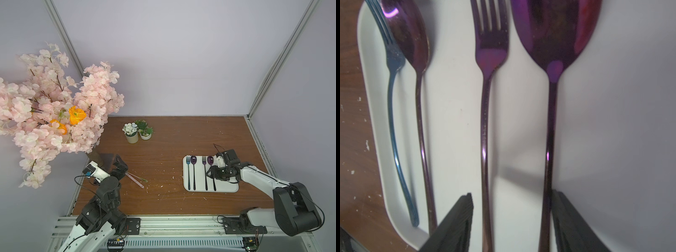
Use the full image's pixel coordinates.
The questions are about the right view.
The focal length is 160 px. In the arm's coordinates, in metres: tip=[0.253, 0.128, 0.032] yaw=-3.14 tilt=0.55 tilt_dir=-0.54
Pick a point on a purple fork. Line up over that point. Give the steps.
Purple fork: pixel (489, 46)
Spot straight below the gripper: (513, 188)
Error right in the picture ~ -0.015 m
Error up in the picture ~ 0.087 m
Picture right, in the arm's axes = (cos(yaw), sin(yaw)) = (cos(-3.14), sin(-3.14)) = (-1.000, -0.002)
Picture up, in the arm's axes = (-sin(yaw), cos(yaw)) = (0.002, -1.000)
Move = error right * picture right + error up * picture up = -0.015 * (-1.000, -0.002) + 0.087 * (0.002, -1.000) = (0.015, -0.087) m
New position = tip + move = (0.253, 0.128) + (0.015, -0.087) = (0.268, 0.041) m
Length of the move = sqrt(0.015**2 + (-0.087)**2) = 0.088 m
Lined up before moving (within 0.02 m)? 0.088 >= 0.02, so no
